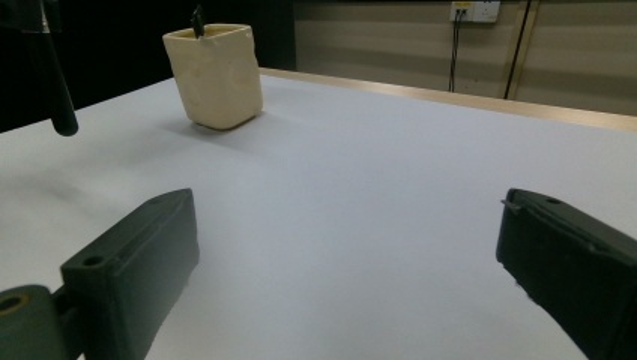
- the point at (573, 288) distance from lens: 69mm
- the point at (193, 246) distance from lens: 87mm
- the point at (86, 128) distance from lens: 446mm
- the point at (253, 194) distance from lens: 285mm
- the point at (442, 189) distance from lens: 267mm
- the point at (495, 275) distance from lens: 194mm
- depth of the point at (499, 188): 264mm
